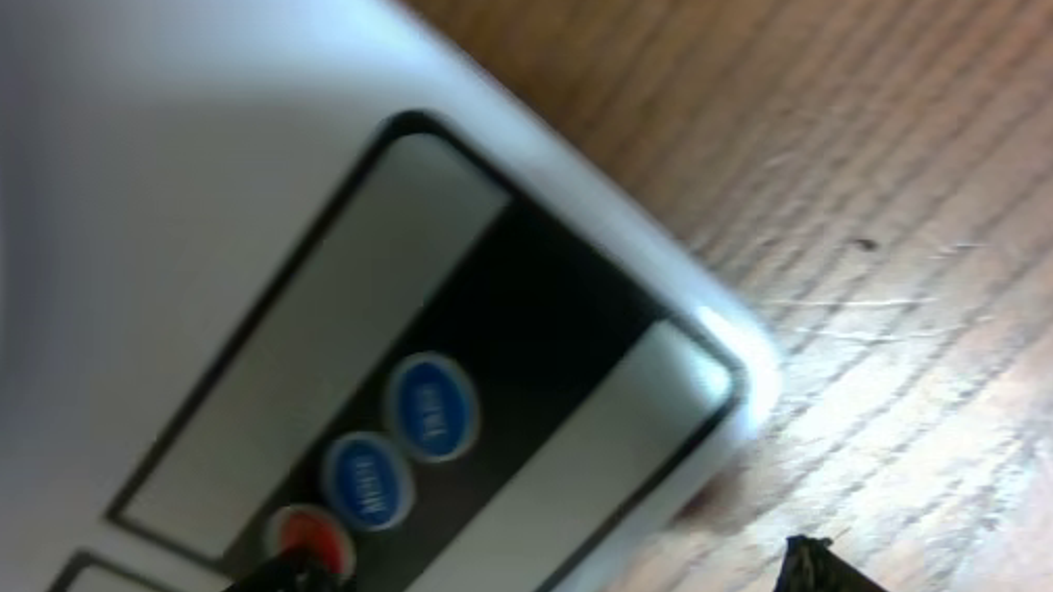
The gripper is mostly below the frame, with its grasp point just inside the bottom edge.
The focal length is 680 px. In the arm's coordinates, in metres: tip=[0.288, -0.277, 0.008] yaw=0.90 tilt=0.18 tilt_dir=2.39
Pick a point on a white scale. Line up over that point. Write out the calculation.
White scale: at (245, 219)
Spot straight below the gripper: (555, 578)
Gap right in the picture ≈ -0.035 m
Gap up in the picture ≈ 0.052 m
Picture right, in the arm's axes = (cos(yaw), sin(yaw)) = (cos(0.90), sin(0.90)) = (0.622, 0.783)
Picture up, in the arm's axes = (-sin(yaw), cos(yaw)) = (-0.783, 0.622)
Move = gap right · picture right + gap up · picture up = -0.035 · (0.622, 0.783) + 0.052 · (-0.783, 0.622) = (-0.062, 0.005) m
Goal = tip + move = (0.288, -0.277) + (-0.062, 0.005) = (0.226, -0.272) m
Distance to move = √((-0.062)² + 0.005²) = 0.062 m
Already lined up (within 0.02 m)? 0.062 ≥ 0.02, so no
